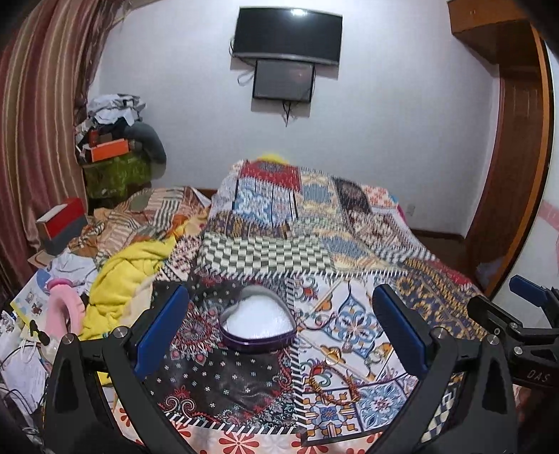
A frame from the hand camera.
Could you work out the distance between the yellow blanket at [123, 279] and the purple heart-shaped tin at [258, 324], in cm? 32.4 cm
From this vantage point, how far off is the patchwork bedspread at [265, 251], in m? 0.426 m
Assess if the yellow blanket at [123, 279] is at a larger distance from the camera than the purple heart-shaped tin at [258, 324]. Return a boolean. true
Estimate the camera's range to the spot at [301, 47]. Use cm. 109.9 cm
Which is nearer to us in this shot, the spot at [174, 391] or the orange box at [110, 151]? the spot at [174, 391]
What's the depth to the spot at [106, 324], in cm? 29.9 cm
